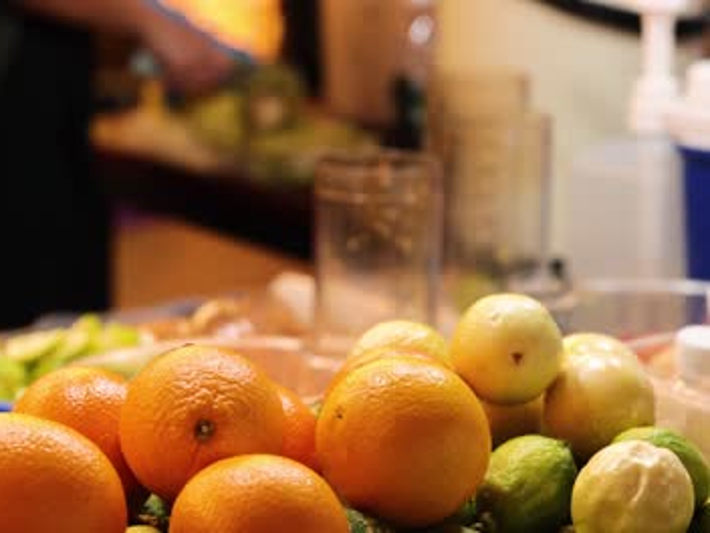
Can I get the width of the clear plastic cup near 374,243? Answer: 0.1 m.
The orange near 404,441 — depth? Answer: 1.0 m.
What's the camera depth reading for the clear plastic cup near 374,243? Answer: 1.6 m.
